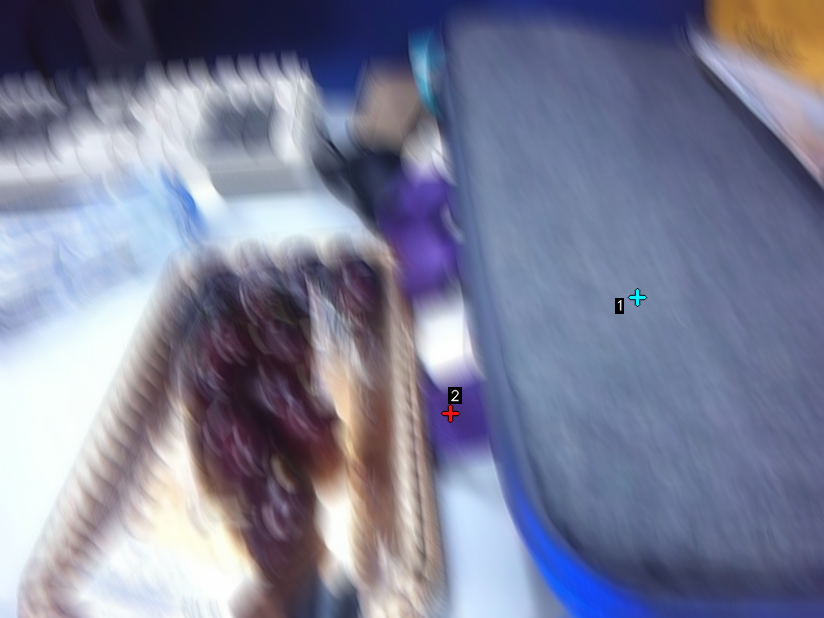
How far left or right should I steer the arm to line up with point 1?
right 101 millimetres

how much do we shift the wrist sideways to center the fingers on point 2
right 32 millimetres

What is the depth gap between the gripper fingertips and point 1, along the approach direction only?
154 millimetres

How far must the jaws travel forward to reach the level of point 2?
147 millimetres

